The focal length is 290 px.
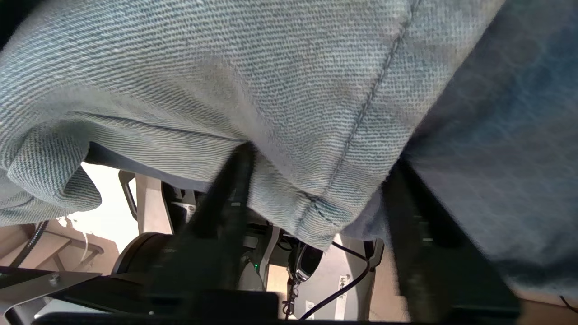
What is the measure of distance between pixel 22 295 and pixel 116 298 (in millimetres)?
97

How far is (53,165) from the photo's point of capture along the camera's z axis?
0.116 m

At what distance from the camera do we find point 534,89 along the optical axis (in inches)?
3.46

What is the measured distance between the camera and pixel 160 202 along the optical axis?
2.175 ft

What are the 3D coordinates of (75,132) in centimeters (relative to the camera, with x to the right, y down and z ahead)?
(-9.4, -1.2, 12.3)

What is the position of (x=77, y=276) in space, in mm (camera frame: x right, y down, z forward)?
(-275, 150, 363)

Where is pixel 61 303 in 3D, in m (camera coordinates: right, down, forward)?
(-0.269, 0.167, 0.329)

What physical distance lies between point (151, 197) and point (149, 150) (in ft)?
1.973

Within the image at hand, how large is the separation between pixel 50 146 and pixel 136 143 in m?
0.031

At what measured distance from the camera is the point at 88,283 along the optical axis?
1.160 ft

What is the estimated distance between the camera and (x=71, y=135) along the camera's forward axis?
122 mm

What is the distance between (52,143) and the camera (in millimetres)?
116

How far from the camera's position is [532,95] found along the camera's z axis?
8.9cm

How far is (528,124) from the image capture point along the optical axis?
92 mm

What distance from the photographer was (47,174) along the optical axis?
0.115 metres
